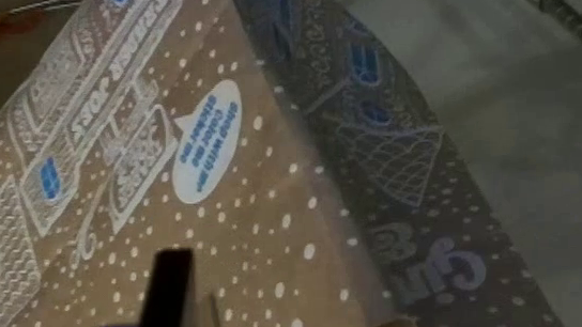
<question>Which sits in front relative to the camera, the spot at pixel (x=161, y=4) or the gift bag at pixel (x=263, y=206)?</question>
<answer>Looks like the gift bag at pixel (x=263, y=206).</answer>
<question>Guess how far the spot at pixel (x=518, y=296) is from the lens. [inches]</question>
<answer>About 12.5 in.</answer>
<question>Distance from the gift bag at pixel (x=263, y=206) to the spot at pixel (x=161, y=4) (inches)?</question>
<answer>Around 6.4 in, point to point.</answer>
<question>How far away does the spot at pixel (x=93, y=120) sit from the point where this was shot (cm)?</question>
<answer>Approximately 41.6 cm.</answer>
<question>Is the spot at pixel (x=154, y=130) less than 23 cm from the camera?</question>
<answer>No</answer>
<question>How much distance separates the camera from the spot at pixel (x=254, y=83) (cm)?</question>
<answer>30.5 cm from the camera.</answer>
